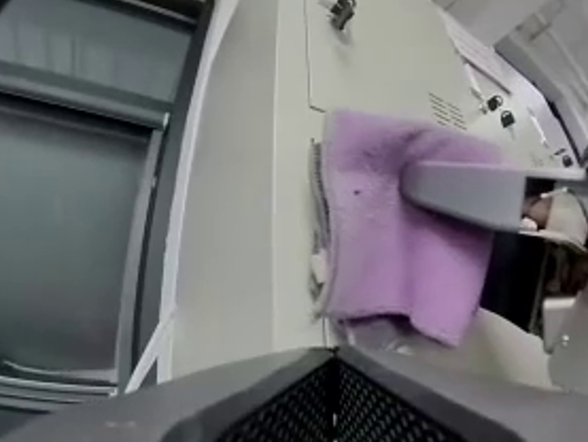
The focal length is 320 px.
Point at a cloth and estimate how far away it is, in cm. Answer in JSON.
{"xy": [400, 260], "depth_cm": 18.6}
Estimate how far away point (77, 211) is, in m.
0.746
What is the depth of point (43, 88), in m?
0.711
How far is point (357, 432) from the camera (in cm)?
9.1
